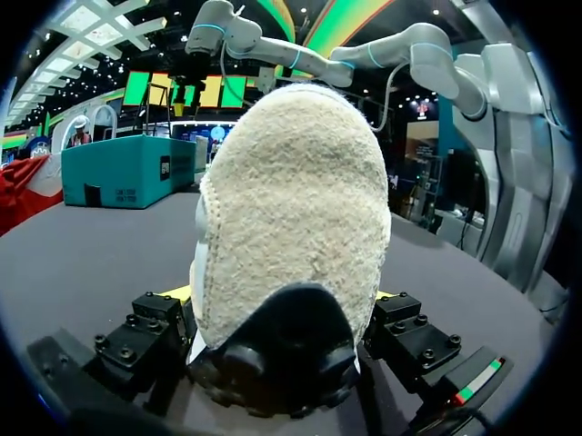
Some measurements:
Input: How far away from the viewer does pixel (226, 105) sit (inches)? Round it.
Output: 184
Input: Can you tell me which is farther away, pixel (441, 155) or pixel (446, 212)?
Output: pixel (441, 155)
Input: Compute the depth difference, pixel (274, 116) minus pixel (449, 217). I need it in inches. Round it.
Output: -31
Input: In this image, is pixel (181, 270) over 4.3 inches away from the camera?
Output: Yes.
